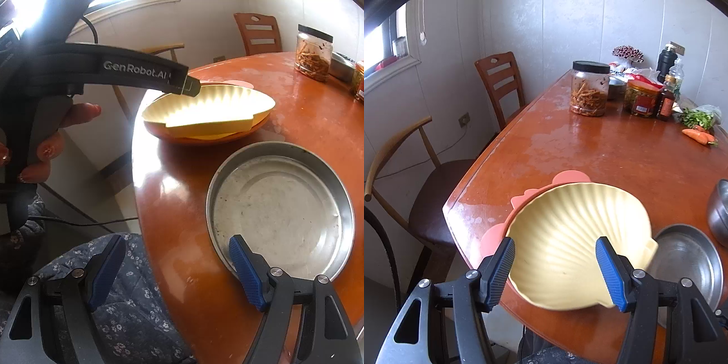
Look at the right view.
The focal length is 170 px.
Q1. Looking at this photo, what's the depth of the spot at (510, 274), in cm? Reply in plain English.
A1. The spot at (510, 274) appears at a camera distance of 13.4 centimetres.

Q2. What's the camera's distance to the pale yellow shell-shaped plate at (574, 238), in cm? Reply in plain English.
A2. In camera coordinates, the pale yellow shell-shaped plate at (574, 238) has a depth of 17.7 centimetres.

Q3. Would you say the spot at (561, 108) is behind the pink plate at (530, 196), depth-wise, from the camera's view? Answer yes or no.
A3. Yes

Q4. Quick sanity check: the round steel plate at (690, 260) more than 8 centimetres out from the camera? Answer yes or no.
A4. Yes

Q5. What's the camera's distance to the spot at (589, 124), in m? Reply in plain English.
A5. The range from the camera to the spot at (589, 124) is 0.376 metres.

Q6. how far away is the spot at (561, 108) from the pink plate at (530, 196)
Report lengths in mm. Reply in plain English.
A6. As the crow flies, the pink plate at (530, 196) to the spot at (561, 108) is 332 millimetres.

